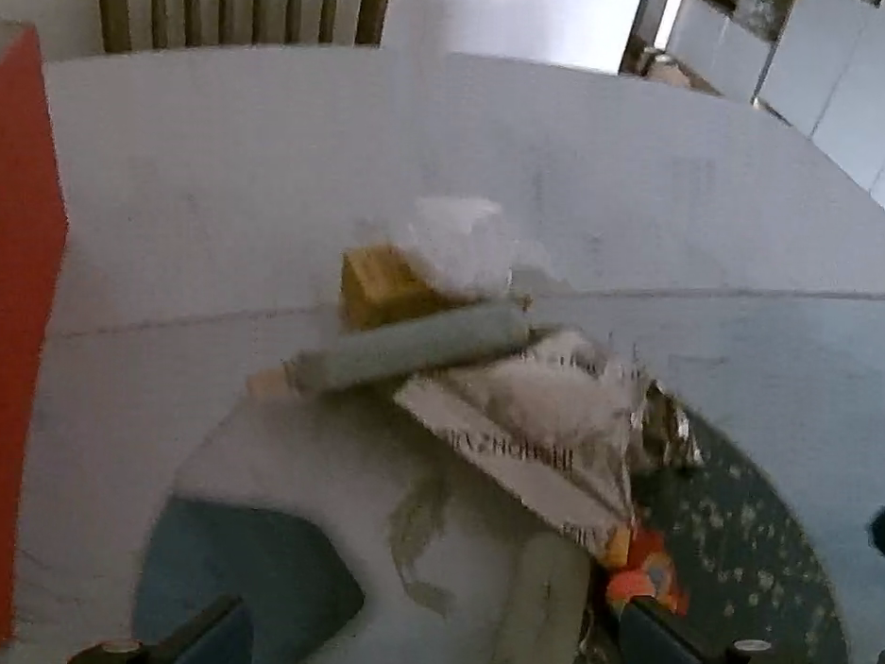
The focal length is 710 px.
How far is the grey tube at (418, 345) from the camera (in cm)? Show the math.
Real span ≈ 8.6 cm
Endpoints: (285, 375), (535, 320)
Span in pixels = √((535 − 285)² + (375 − 320)²) = 256 px
Depth = focal length × real span / span in pixels = 710 × 8.6 / 256 = 23.9 cm
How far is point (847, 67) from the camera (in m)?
1.810
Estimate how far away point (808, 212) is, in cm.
43.6
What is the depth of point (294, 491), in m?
0.228
